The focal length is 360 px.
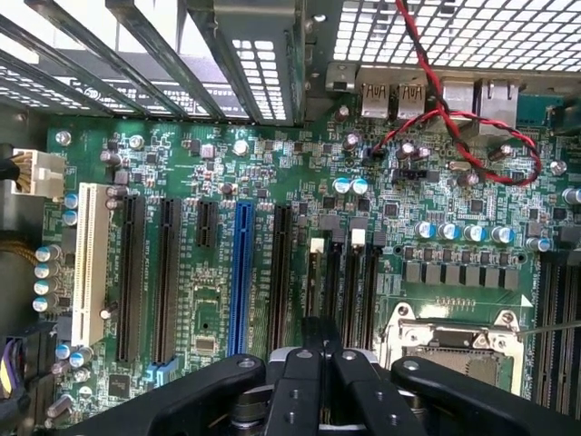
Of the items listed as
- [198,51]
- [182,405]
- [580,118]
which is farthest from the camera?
[580,118]

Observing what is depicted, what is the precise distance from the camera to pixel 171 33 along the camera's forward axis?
0.330 ft

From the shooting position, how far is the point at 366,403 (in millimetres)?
81

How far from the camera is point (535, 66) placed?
150mm

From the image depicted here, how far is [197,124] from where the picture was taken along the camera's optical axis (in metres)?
0.196

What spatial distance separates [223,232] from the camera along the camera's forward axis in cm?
19.7

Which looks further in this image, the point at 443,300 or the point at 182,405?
the point at 443,300

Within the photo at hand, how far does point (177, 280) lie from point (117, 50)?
12.0 cm

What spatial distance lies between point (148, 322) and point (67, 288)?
5.0 cm

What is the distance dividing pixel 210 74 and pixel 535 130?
0.172 meters

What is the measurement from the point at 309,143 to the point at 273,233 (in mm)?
53

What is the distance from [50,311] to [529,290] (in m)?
0.265

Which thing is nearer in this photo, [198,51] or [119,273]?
[198,51]

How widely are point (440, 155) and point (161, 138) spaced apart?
15.3cm

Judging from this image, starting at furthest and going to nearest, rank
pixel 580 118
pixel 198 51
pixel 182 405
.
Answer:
pixel 580 118 → pixel 198 51 → pixel 182 405

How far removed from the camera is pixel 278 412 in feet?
0.252

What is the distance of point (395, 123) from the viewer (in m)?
0.186

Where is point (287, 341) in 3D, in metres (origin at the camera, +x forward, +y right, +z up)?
(0.195, -0.001, -0.065)

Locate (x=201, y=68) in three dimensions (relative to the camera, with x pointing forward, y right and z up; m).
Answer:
(0.126, -0.031, 0.054)

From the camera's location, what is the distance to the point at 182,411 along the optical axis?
83mm

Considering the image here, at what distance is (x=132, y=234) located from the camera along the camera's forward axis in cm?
19.1

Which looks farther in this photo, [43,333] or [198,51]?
[43,333]

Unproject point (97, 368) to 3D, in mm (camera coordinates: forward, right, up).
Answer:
(200, -109, -83)
